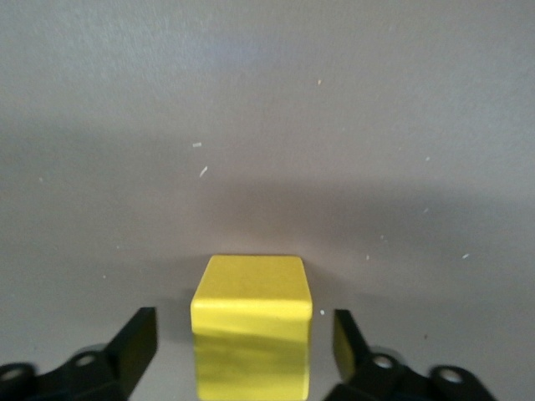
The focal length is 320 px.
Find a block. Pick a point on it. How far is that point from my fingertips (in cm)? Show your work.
Where the fingertips would meet: at (248, 319), depth ≈ 16.4 cm
Block: at (252, 304), depth ≈ 13.2 cm
Forward = object depth − fingertip depth = 13.2 − 16.4 = -3.2 cm
Right of the fingertips ≈ 0.4 cm
Down from the fingertips ≈ -1.8 cm
Distance = √(forward² + right² + down²) = √((-3.2)² + 0.4² + (-1.8)²) = 3.7 cm
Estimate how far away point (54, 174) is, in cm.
16.8
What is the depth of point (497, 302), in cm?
18.0
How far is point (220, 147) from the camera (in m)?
0.163
